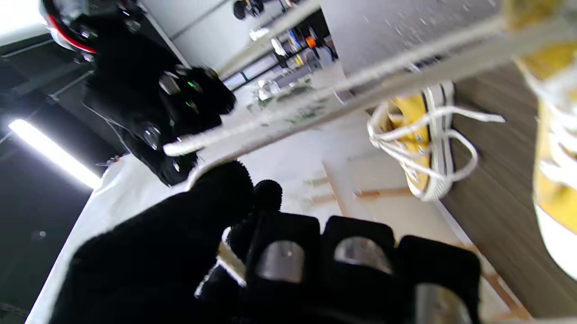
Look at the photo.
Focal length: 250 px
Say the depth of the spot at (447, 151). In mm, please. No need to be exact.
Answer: about 289 millimetres
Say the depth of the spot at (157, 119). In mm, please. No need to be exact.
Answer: about 173 millimetres
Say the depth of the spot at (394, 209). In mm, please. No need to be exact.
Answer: about 442 millimetres
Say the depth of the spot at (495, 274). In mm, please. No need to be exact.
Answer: about 313 millimetres
